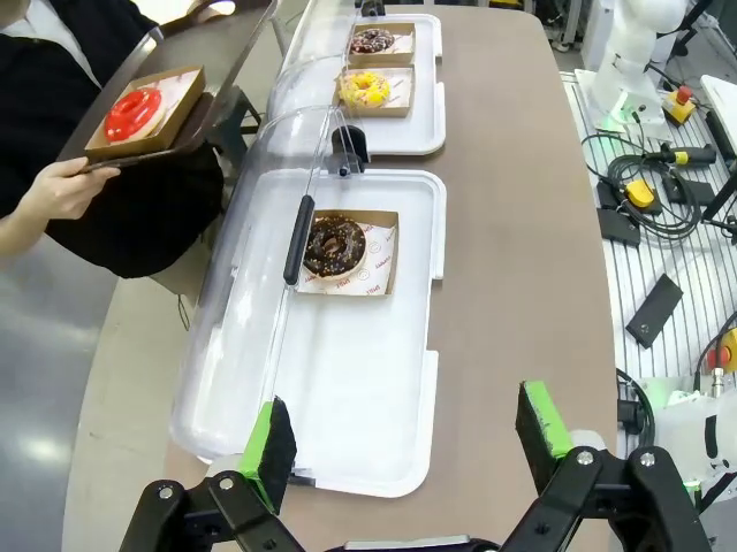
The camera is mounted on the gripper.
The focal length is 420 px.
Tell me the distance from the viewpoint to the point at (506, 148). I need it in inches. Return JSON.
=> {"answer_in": 25.9}
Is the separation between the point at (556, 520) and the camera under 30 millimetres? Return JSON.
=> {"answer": false}
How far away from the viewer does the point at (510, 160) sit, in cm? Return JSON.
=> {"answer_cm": 64.4}
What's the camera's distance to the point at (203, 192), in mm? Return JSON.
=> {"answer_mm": 790}
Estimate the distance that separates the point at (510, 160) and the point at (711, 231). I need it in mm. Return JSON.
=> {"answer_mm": 545}
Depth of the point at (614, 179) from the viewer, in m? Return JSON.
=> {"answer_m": 0.754}
